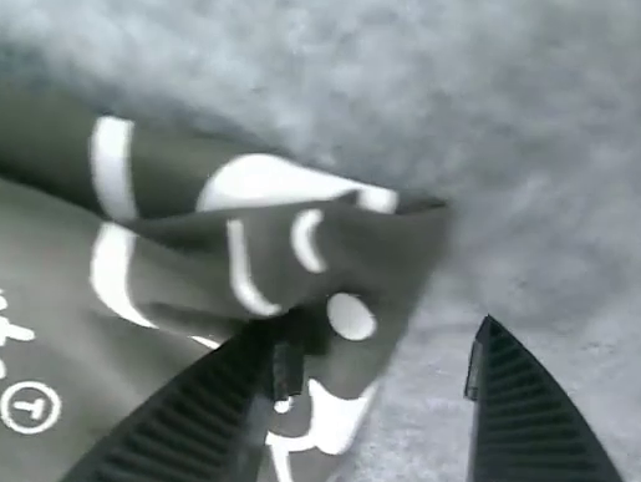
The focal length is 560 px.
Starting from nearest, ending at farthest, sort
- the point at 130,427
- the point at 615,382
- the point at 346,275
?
1. the point at 130,427
2. the point at 346,275
3. the point at 615,382

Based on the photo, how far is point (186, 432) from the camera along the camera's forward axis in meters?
0.092

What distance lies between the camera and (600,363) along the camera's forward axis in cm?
13.0

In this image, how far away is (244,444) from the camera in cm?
9.5

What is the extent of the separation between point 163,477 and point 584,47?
0.096 meters

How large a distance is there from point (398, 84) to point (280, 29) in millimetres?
23

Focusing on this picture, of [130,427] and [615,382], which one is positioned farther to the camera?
[615,382]

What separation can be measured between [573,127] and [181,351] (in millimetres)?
93

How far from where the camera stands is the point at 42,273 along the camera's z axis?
11.2cm

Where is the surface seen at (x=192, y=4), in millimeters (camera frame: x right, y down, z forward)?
(-21, -40, 95)

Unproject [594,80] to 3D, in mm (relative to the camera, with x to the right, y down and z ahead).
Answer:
(48, -28, 97)

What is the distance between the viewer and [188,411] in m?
0.097

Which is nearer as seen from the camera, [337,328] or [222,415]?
[222,415]

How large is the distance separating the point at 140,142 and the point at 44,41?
2.3cm

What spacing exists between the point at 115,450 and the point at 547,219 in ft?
0.288

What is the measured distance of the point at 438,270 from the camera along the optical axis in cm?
11.9

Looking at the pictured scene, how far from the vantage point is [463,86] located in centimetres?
9.9

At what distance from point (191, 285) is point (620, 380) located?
10.2 centimetres

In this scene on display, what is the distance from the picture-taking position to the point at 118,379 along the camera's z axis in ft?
0.425

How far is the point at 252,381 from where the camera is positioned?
0.106 metres

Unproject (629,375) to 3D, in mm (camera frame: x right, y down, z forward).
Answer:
(73, 32, 131)

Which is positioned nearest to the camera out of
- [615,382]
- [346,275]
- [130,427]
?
[130,427]

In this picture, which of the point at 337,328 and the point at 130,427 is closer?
the point at 130,427
